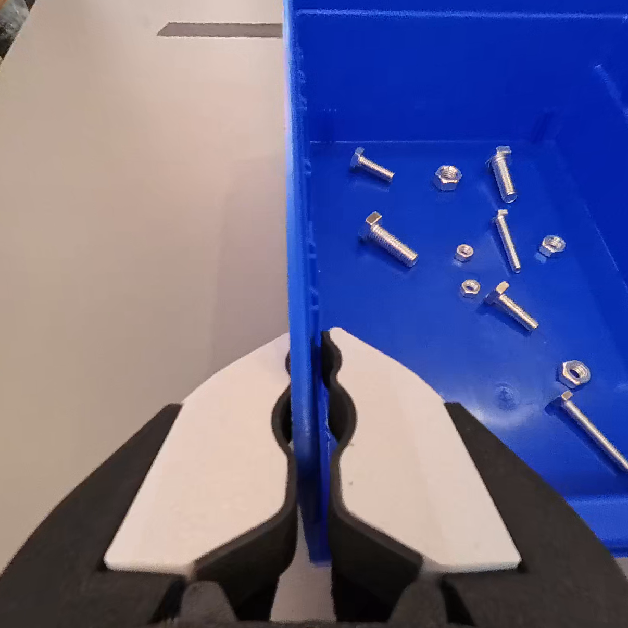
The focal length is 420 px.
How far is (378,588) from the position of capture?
0.065 metres

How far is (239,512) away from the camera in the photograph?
66mm

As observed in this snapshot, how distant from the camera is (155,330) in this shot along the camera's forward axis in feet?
0.747

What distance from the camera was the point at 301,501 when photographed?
105 mm

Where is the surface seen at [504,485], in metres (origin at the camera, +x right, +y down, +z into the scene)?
(0.034, 0.031, 0.071)

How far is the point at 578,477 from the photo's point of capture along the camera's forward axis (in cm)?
18.2

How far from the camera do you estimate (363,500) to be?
6.9 cm

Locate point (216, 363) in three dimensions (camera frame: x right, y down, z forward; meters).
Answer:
(-0.051, 0.029, 0.217)

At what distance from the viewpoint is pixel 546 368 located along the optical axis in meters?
0.215

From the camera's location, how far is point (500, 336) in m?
0.226

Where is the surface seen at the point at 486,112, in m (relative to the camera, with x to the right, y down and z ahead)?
(0.119, -0.133, 0.310)

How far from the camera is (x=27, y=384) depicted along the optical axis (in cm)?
20.7
